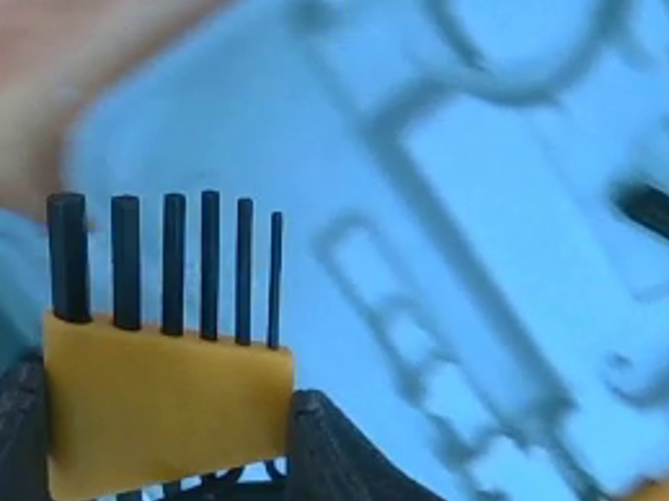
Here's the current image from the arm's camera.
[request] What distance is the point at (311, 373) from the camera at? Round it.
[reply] Estimated at 21 cm.
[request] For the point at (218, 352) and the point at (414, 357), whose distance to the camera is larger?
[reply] My answer is the point at (414, 357).
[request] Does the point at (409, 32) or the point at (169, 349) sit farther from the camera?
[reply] The point at (409, 32) is deeper.
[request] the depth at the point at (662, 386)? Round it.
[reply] The point at (662, 386) sits about 23 cm away.
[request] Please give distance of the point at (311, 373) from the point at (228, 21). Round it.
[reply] Roughly 7 cm.
